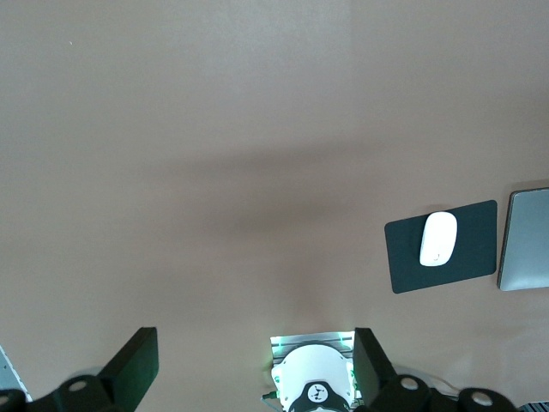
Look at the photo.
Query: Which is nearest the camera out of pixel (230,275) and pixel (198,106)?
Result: pixel (198,106)
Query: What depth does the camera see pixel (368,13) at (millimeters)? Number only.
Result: 480
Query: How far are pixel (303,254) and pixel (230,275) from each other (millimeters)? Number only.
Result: 148
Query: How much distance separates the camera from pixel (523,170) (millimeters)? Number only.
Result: 571
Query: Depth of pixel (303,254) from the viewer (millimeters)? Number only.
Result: 629
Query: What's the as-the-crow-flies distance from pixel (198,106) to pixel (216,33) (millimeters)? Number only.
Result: 111
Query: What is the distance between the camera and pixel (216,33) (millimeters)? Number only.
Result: 487
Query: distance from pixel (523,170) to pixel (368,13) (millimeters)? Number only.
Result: 377
